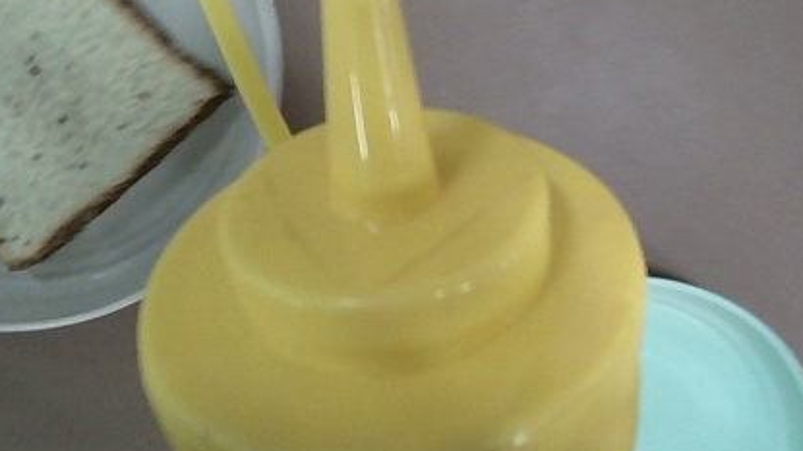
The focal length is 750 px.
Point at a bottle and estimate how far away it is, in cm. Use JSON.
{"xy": [401, 345], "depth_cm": 7.2}
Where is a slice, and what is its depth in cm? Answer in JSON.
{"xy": [22, 74], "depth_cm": 26.9}
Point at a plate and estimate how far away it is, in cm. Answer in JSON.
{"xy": [136, 244], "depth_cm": 29.2}
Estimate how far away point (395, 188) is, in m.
0.081
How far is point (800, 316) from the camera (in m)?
0.349
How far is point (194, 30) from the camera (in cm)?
28.0
